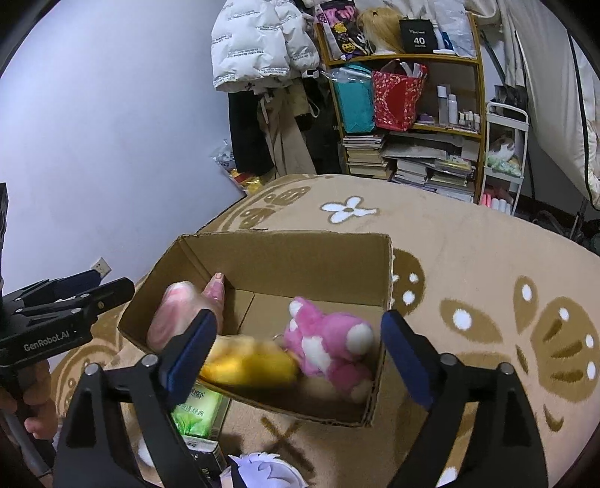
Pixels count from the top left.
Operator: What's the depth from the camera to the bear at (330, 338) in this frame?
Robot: 15.4 cm
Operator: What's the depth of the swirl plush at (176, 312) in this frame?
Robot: 20.3 cm
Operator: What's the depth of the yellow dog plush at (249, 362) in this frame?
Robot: 16.3 cm
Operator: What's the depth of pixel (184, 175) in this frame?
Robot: 106.4 cm
